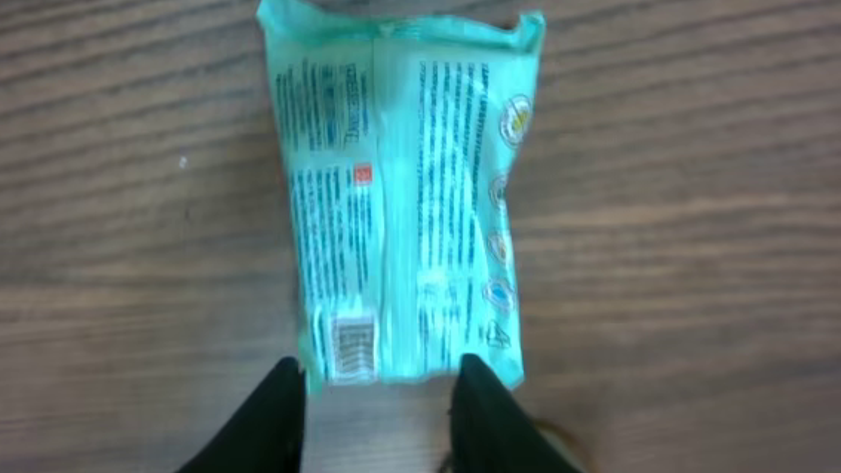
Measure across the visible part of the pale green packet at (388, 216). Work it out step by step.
True size ≈ 11.1 cm
Edge pixels: (379, 379), (401, 18)
Size in pixels = sqrt((401 - 379)^2 + (379 - 18)^2) = 362 px
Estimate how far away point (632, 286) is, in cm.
17.8
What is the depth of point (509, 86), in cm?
12.1
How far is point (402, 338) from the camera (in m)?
0.15
